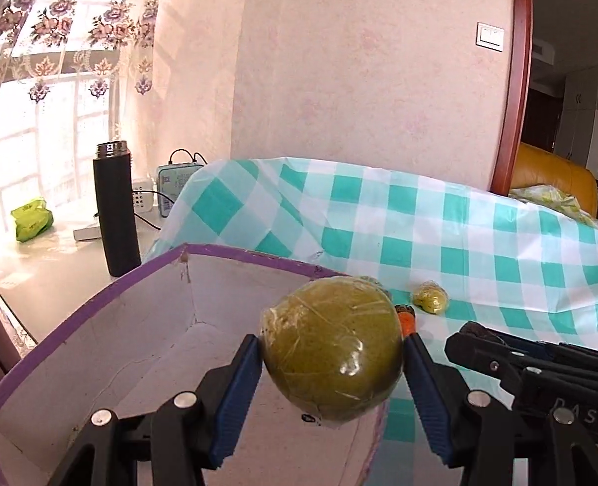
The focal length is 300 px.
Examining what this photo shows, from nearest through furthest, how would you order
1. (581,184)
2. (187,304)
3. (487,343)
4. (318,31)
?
(487,343) → (187,304) → (318,31) → (581,184)

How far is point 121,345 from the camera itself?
27.3 cm

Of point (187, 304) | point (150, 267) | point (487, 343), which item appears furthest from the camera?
point (187, 304)

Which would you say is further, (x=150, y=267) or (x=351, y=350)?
(x=150, y=267)

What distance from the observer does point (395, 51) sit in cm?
80.4

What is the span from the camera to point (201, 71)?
0.818 m

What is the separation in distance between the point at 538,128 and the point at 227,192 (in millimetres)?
4748

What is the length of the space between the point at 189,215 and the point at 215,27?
74.3cm

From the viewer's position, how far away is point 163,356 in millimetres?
331

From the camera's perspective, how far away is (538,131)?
3186 millimetres

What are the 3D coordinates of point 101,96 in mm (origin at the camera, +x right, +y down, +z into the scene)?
(-680, -501, 783)

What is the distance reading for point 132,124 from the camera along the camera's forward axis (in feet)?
3.192

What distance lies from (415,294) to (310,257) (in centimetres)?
18.5

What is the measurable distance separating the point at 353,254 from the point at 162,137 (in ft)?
2.678

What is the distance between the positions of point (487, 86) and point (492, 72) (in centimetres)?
5.5

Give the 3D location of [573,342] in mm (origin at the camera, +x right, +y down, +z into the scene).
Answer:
(473, 165, 347)

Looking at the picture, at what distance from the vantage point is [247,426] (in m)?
0.258

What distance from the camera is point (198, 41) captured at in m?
0.781

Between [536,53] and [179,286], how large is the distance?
191.13 inches

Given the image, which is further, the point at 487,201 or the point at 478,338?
the point at 487,201

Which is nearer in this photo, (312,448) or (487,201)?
(312,448)

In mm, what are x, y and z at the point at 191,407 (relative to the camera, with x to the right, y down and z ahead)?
(-30, 43, 70)

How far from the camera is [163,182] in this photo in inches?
27.41
